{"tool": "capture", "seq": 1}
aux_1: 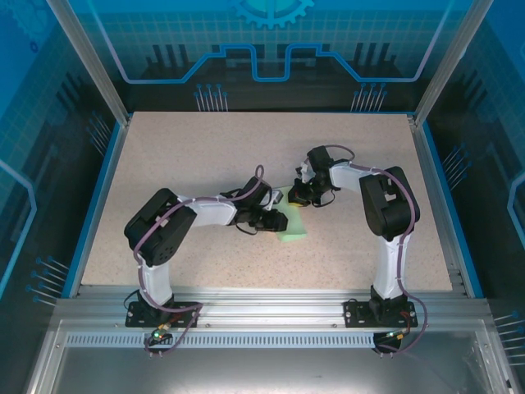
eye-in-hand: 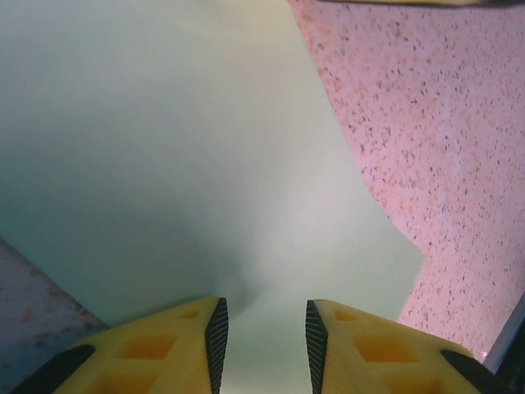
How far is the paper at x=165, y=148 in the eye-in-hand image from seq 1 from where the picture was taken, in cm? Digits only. 8.0
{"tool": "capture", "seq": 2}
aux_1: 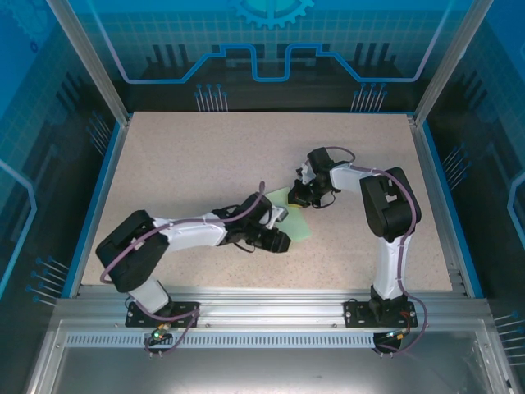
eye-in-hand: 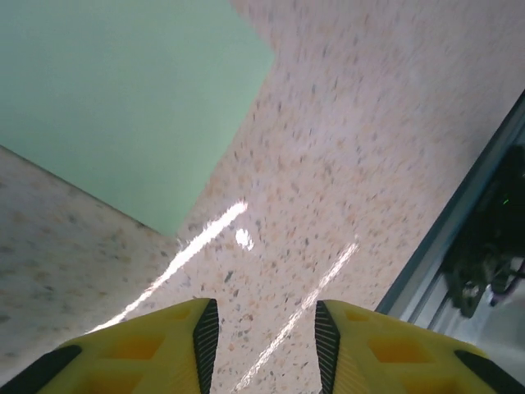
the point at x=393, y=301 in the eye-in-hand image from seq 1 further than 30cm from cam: Nope
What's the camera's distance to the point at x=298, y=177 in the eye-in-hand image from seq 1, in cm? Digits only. 10.7
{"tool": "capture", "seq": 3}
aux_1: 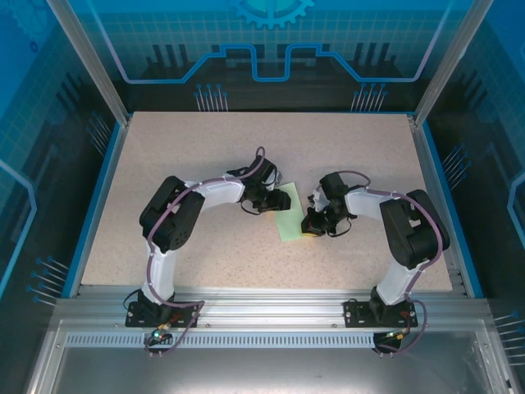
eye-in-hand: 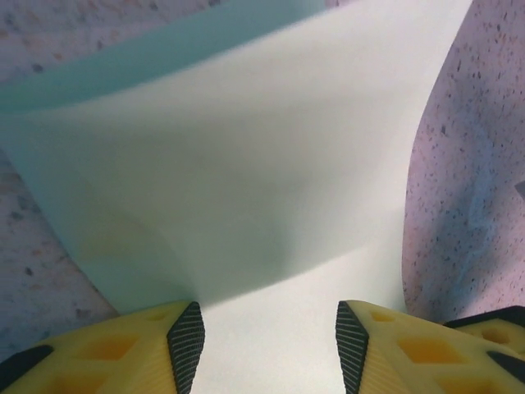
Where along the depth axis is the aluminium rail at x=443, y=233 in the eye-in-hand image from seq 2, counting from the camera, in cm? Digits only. 26.4
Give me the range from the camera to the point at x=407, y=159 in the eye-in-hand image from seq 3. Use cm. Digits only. 13.2
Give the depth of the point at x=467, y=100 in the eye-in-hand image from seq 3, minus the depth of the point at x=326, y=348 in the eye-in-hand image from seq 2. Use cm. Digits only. 6.5
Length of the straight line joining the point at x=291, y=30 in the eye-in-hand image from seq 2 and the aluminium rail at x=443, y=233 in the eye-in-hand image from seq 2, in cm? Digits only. 20.7
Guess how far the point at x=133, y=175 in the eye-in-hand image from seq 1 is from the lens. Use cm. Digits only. 7.6
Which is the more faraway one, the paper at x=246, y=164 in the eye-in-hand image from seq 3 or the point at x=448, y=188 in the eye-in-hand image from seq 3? point at x=448, y=188 in the eye-in-hand image from seq 3
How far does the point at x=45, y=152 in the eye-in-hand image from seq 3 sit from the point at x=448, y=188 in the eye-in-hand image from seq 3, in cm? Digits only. 16.0
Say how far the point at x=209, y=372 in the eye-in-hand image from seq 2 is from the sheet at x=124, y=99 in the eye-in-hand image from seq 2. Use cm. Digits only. 9.2
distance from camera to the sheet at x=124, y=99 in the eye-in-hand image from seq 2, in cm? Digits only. 11.1
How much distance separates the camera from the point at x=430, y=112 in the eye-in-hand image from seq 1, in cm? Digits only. 15.4
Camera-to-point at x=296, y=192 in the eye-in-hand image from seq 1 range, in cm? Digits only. 10.8
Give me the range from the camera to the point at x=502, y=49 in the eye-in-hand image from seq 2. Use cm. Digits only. 31.9
